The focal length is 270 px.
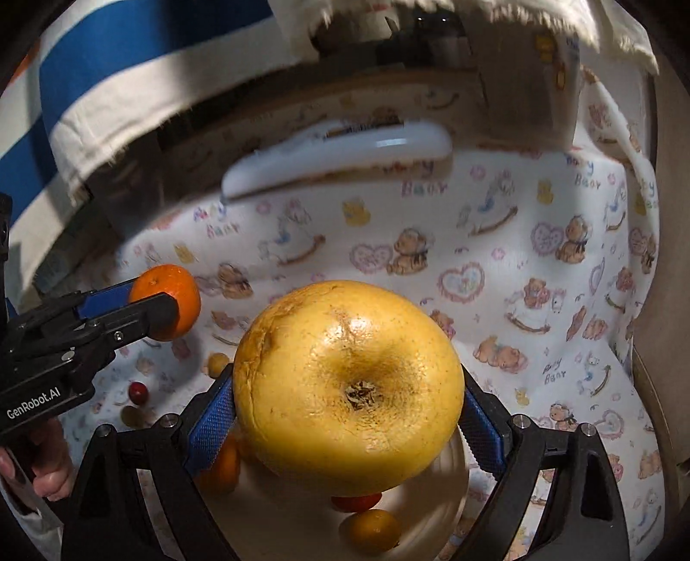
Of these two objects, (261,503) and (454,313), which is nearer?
(261,503)

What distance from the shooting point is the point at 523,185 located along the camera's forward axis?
0.132m

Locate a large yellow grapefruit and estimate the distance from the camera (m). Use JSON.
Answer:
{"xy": [349, 389], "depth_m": 0.076}

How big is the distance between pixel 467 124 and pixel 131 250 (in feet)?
1.044

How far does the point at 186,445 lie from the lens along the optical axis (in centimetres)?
6.0

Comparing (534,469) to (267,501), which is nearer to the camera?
(534,469)

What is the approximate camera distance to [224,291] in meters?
0.200

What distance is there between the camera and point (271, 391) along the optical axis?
0.243 feet

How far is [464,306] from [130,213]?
0.298 meters

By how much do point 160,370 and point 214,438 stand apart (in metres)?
0.246

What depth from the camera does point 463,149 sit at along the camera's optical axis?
128 millimetres

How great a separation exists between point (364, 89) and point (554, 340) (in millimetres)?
284

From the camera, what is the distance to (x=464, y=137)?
14.2cm

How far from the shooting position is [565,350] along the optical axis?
0.168 metres

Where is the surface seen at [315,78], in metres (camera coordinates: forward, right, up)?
(0.216, -0.032, 0.230)

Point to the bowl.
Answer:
[276, 522]

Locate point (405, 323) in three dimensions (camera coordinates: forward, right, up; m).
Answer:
(0.080, 0.019, -0.010)

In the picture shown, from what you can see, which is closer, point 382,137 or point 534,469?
point 534,469

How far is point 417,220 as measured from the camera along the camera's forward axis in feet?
0.505
